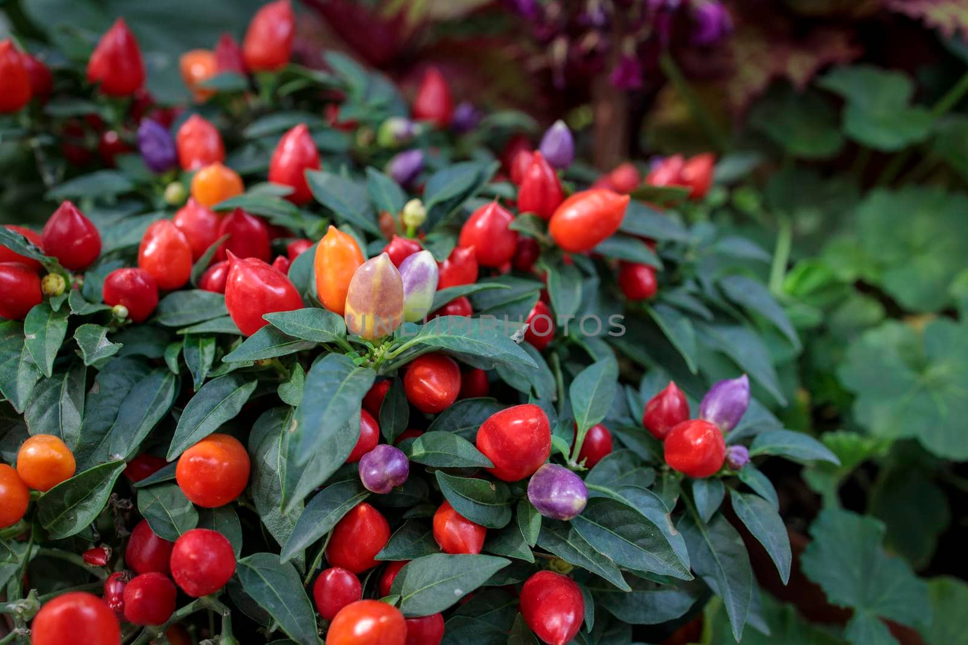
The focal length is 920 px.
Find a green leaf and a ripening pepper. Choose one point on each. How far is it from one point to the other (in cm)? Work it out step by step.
Green leaf: at (441, 580), depth: about 24.4 cm
Ripening pepper: at (336, 268), depth: about 25.9 cm
Difference in the image plane: about 8.9 cm
Depth difference = 25.9 - 24.4 = 1.5 cm
Straight-line distance = sqrt(difference in the image plane^2 + depth difference^2) = sqrt(8.9^2 + 1.5^2) = 9.0 cm
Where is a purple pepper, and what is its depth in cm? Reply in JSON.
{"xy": [556, 492], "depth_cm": 25.1}
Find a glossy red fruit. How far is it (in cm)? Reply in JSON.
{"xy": [256, 293], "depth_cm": 25.7}
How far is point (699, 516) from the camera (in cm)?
28.7
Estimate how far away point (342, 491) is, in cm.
25.8
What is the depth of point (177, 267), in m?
0.291
